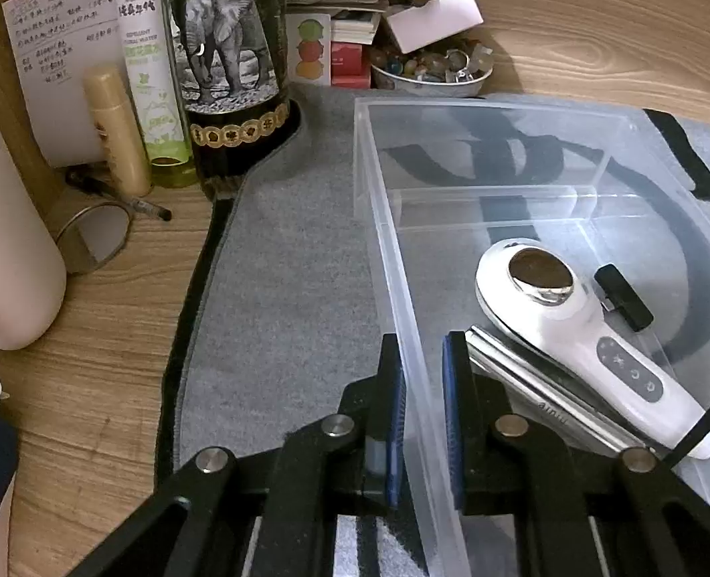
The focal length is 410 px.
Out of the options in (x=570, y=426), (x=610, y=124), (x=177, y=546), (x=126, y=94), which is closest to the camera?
(x=177, y=546)

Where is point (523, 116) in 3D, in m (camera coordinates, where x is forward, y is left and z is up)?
(0.188, -0.087, 0.090)

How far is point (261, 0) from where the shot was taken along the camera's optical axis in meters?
0.17

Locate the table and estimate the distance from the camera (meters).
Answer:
[110,319], 0.214 meters

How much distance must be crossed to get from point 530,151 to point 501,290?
97 mm

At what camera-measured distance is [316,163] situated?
25.7cm

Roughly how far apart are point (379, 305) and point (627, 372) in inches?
4.83

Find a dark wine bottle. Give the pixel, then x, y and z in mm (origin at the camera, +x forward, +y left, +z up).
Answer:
[225,11], at (162, 70, 131)

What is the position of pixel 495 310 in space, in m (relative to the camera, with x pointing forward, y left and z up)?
(0.166, -0.059, -0.010)

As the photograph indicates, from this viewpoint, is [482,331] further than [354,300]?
No

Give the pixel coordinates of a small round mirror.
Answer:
[94, 234]

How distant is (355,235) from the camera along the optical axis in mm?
232

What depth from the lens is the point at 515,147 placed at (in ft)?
0.68

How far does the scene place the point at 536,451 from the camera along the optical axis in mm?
69

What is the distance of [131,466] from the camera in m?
0.16

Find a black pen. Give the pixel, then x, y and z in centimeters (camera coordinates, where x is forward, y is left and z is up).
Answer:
(124, 197), at (27.6, 18.0, 6.3)

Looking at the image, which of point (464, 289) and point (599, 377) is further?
point (464, 289)

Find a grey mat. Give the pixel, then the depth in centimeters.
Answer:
[291, 292], 21.0 centimeters

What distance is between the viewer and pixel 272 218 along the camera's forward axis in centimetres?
23.5

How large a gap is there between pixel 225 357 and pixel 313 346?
4.3 centimetres

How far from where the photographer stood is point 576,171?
22.0 cm

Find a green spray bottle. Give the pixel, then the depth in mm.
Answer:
(147, 37), 194 mm

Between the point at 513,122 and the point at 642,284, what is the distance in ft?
0.42
